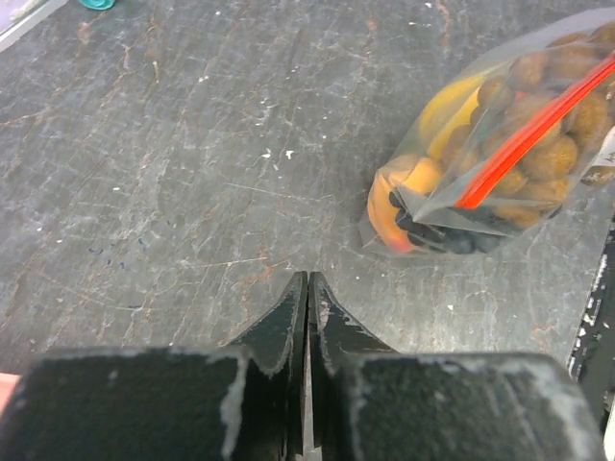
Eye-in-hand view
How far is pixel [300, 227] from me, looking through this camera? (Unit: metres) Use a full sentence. The distance between the camera and pixel [300, 227] comes out to 0.387 m.
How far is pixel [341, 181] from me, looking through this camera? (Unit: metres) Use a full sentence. The distance between the camera and pixel [341, 181] comes out to 0.410 m.
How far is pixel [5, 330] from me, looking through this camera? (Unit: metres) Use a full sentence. The distance between the camera and pixel [5, 330] comes out to 0.328 m.
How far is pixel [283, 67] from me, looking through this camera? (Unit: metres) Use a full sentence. The distance between the camera and pixel [283, 67] comes out to 0.458 m.
